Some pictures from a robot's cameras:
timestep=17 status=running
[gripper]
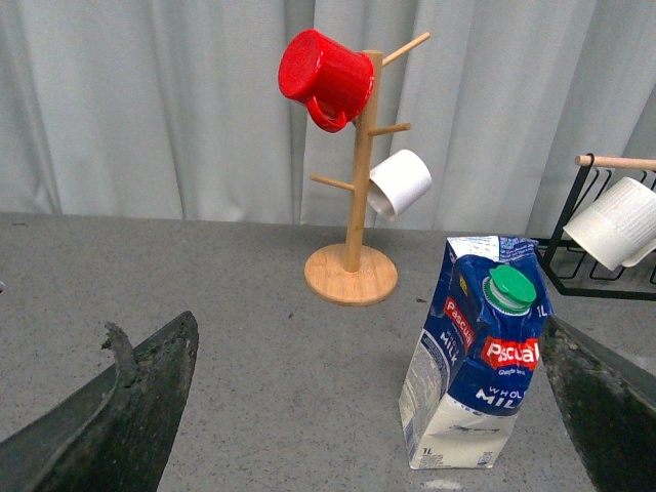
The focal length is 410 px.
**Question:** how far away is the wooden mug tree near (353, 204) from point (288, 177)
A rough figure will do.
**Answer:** about 18 cm

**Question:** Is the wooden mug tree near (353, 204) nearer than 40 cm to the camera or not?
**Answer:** no

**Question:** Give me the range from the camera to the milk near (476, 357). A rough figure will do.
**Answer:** about 26 cm

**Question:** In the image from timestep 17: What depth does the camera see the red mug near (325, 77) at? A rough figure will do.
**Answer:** about 37 cm

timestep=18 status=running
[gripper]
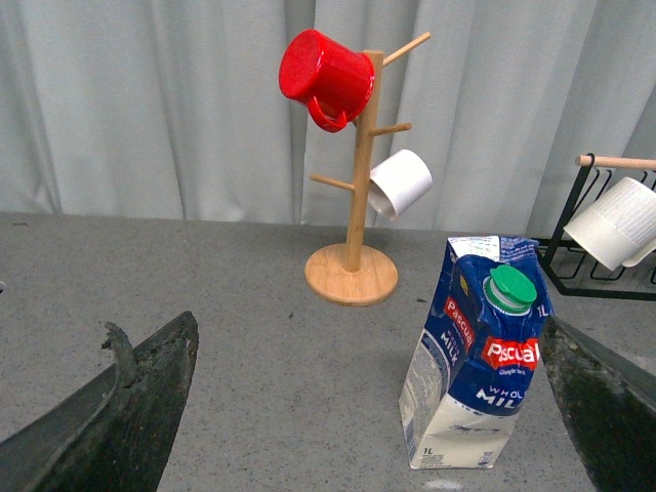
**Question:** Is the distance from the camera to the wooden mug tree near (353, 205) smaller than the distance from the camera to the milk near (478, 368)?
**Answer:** no

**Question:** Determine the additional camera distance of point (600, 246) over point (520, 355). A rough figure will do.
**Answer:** about 26 cm

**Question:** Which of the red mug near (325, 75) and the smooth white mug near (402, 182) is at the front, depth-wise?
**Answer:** the red mug

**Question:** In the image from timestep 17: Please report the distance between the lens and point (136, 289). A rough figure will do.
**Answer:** about 53 cm

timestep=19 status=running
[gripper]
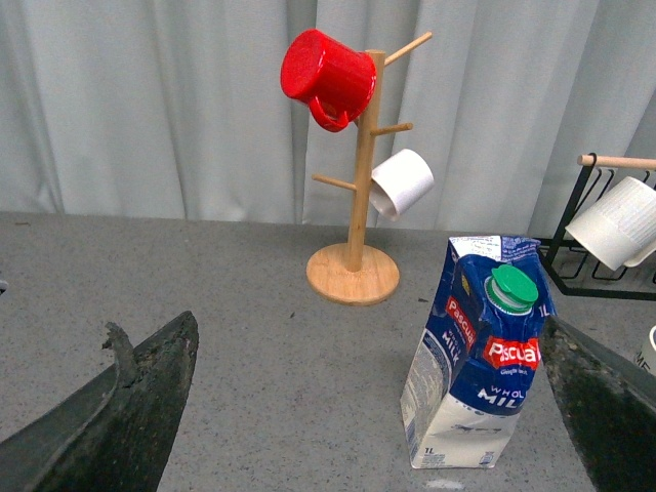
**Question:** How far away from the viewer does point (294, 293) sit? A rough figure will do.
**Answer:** about 54 cm

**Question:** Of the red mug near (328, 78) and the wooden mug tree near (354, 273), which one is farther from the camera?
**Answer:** the wooden mug tree

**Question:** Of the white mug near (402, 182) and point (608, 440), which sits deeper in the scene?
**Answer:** the white mug near (402, 182)

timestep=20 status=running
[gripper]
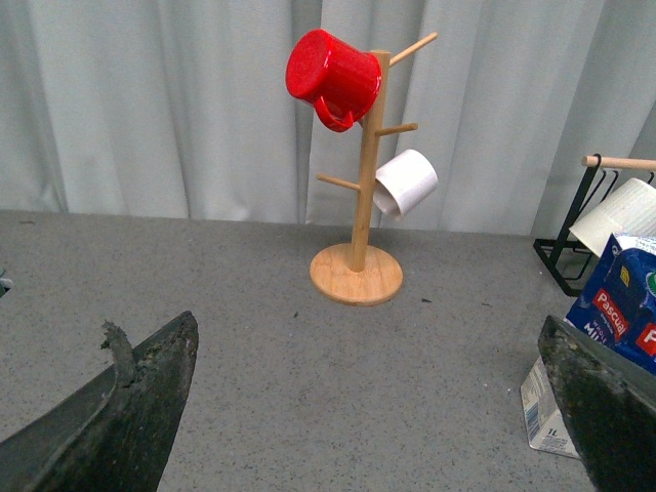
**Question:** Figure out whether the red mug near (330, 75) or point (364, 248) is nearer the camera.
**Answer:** the red mug near (330, 75)

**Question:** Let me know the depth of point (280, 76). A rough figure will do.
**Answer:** about 56 cm

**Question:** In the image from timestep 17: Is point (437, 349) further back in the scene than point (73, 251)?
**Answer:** no

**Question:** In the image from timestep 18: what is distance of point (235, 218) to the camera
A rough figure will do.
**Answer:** about 69 cm

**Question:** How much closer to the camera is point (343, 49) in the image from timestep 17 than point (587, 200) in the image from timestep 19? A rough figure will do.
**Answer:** 20 cm

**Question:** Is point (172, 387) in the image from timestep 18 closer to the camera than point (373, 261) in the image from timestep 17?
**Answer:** yes

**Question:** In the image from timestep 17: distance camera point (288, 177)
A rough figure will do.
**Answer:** about 65 cm

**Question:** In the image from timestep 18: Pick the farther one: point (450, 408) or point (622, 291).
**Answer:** point (622, 291)

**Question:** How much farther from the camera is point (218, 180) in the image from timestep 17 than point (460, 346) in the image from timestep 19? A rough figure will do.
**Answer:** 35 cm

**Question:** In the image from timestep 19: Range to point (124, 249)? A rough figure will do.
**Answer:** about 60 cm

